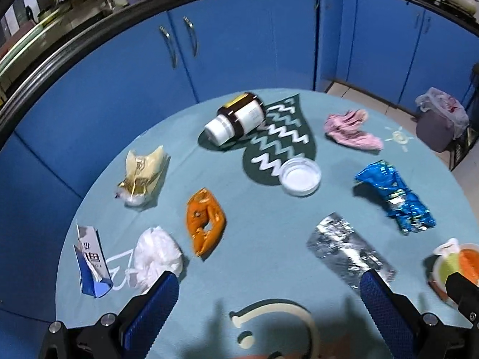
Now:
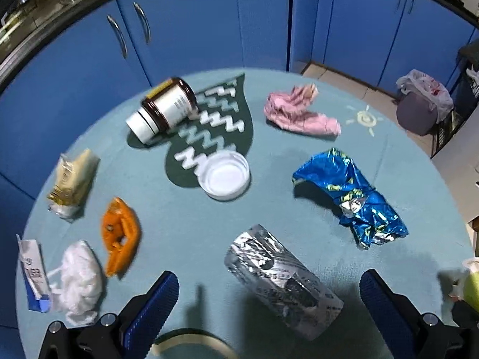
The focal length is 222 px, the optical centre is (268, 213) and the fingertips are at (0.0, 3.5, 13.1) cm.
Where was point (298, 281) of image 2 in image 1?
[366, 252]
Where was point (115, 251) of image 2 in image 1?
[199, 235]
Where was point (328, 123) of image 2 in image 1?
[374, 140]
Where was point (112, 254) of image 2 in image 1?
[195, 238]
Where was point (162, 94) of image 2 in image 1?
[238, 105]
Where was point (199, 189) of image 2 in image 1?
[276, 187]
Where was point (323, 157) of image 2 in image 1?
[375, 166]
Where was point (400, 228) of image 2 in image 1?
[430, 220]
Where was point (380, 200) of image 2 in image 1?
[415, 199]
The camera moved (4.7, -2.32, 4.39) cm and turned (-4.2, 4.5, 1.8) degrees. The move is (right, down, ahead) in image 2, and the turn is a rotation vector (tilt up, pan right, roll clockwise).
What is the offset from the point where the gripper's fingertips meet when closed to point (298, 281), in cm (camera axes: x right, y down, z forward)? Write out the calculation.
Match in image 1: (366, 252)
Lens distortion: small
With the camera's turn undone = (366, 252) rotated by (4.2, -4.5, -1.8) degrees = (346, 232)
Parallax in y = 232 - 281 = -49 px
Pixels from centre = 232 - 213 = 19 px
Depth = (focal length × move down - pixels from centre × move ahead) / parallax = (222 × (-2.32) - 19 × 4.39) / (-49) = (-515.04 - 83.41) / (-49) = -598.45 / (-49) = 12.2 cm
Right of the camera ≈ 1.7 cm
Down from the camera ≈ 3.9 cm
From the fingertips = (right, down, depth) - fingertips = (1.7, 3.9, 12.2) - (0.0, 3.5, 13.1) = (1.7, 0.4, -0.9) cm
Is that point where the fingertips would close? yes
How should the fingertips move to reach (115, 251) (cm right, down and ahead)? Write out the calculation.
Match in image 1: (199, 235)
Lens distortion: too large to triangulate
Depth ≈ 14.7 cm
Right of the camera ≈ -12.5 cm
Down from the camera ≈ 3.1 cm
From the fingertips = (right, down, depth) - fingertips = (-12.5, 3.1, 14.7) - (0.0, 3.5, 13.1) = (-12.5, -0.4, 1.6) cm
Is that point where the fingertips would close? no
